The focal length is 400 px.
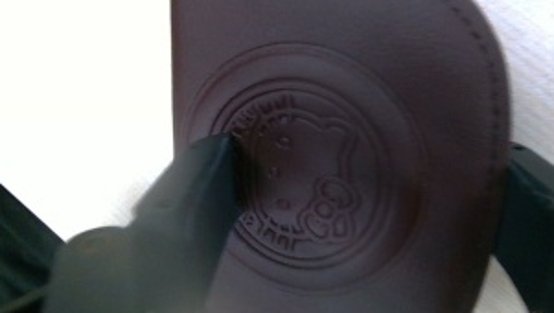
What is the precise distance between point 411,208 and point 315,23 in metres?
0.05

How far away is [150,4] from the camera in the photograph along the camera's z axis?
0.14 m

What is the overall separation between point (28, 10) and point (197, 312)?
0.458 ft

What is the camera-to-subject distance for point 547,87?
0.10 meters

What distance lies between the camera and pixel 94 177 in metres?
0.16

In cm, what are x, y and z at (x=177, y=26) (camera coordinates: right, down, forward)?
(-2.5, -3.3, 10.2)

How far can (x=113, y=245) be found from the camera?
0.07 m

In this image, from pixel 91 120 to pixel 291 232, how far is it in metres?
0.10

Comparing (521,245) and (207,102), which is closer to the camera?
(521,245)

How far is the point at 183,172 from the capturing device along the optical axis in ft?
0.26

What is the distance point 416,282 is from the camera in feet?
0.31

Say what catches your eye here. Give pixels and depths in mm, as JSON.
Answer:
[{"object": "brown leather pouch", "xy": [341, 146], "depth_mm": 92}]

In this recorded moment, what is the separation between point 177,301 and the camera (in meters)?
0.07

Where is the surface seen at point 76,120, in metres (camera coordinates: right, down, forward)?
(-0.076, -0.014, 0.160)

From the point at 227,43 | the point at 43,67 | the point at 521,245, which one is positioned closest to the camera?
the point at 521,245

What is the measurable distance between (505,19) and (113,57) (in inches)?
4.99

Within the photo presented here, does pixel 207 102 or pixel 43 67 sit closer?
pixel 207 102

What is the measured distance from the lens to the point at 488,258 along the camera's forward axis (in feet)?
0.28
